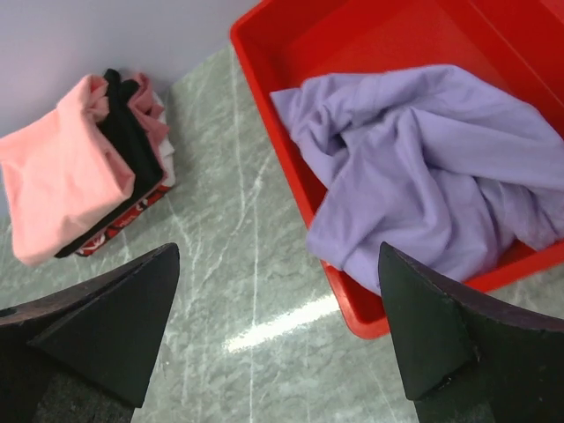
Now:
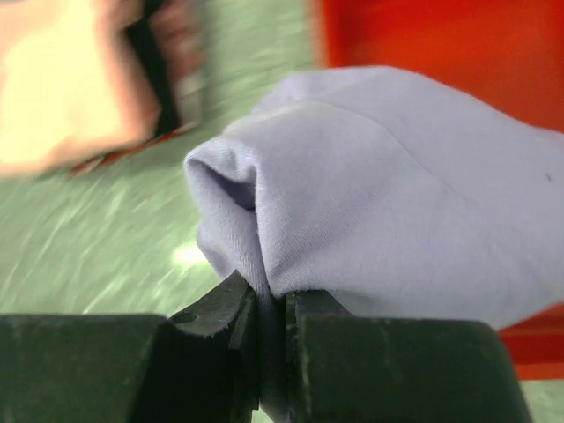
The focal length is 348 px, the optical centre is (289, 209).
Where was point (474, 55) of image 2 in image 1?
[376, 48]
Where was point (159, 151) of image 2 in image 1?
[149, 216]
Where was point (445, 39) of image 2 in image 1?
[349, 45]
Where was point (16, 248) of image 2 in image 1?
hidden
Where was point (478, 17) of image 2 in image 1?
[370, 20]
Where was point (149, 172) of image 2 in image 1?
[143, 236]
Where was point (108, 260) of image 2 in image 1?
hidden
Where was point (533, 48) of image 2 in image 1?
[420, 25]
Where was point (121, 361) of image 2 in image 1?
on the gripper
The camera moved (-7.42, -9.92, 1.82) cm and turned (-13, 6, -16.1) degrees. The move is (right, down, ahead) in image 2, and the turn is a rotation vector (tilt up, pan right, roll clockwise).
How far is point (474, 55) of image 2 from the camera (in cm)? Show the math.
Same point in image 1: (376, 48)
Lens distortion: small
With the camera's turn undone = (376, 48) rotated by (13, -6, 16.1) degrees = (404, -23)
Disparity in y = -23 − 55 = -78 px
Pixels from centre = -23 − 209 = -232 px
Depth = (focal length × move down − pixels from centre × move ahead) ÷ disparity = (348 × (-9.92) − (-232) × 1.82) ÷ (-78) = (-3452.16 − (-422.24)) ÷ (-78) = -3029.92 ÷ (-78) = 38.8 cm
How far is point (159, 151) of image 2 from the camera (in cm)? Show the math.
Same point in image 1: (149, 216)
Lens distortion: small
With the camera's turn undone = (149, 216) rotated by (13, -6, 16.1) degrees = (115, 87)
Disparity in y = 87 − 151 = -64 px
Pixels from centre = 87 − 209 = -122 px
Depth = (focal length × move down − pixels from centre × move ahead) ÷ disparity = (348 × (-9.92) − (-122) × 1.82) ÷ (-64) = (-3452.16 − (-222.04)) ÷ (-64) = -3230.12 ÷ (-64) = 50.5 cm
